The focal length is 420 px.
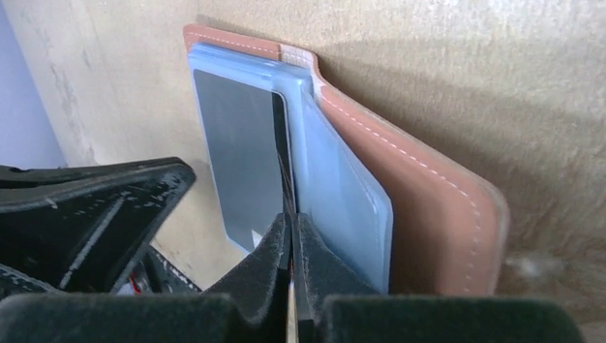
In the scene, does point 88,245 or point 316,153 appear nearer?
point 316,153

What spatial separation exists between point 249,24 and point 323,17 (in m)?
0.040

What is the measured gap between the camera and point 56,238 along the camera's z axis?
186 mm

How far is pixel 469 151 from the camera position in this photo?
4.07 inches

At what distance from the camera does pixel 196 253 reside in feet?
0.993

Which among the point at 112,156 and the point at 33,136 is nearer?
the point at 112,156

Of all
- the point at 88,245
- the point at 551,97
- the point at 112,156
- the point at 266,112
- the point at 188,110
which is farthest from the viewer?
the point at 112,156

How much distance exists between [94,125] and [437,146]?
0.378m

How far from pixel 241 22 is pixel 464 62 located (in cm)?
9.0

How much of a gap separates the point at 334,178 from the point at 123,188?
0.123 meters

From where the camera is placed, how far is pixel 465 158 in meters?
0.105

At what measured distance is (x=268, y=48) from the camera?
0.466 ft

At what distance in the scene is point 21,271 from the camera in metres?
0.178

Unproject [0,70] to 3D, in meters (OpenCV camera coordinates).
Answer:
(-0.448, -0.150, 0.612)

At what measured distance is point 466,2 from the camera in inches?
3.57

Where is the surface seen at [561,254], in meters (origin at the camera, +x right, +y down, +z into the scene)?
(0.059, 0.019, 0.095)

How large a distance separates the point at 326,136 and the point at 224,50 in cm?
6.1

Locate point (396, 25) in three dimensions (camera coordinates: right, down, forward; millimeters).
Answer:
(23, -37, 106)

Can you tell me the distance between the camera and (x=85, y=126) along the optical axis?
43.7 centimetres

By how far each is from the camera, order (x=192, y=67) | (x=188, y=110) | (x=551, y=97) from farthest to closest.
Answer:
(x=188, y=110), (x=192, y=67), (x=551, y=97)

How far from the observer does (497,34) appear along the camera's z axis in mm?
88

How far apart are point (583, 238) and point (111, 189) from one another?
0.182m
